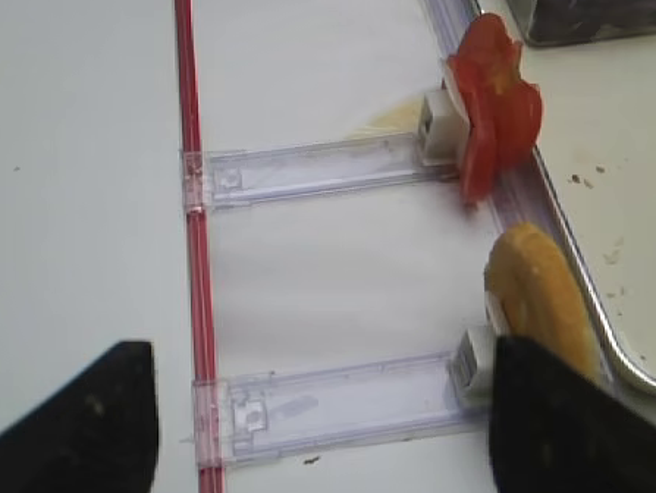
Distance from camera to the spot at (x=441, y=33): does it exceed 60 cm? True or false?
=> False
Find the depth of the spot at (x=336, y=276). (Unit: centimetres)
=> Approx. 34.3 cm
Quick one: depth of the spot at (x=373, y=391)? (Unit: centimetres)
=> Approx. 31.6 cm
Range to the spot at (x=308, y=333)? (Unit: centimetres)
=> Approx. 32.9 cm
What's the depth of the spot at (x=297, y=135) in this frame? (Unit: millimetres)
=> Approx. 381 mm
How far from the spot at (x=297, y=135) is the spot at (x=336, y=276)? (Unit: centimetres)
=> Approx. 8.5 cm
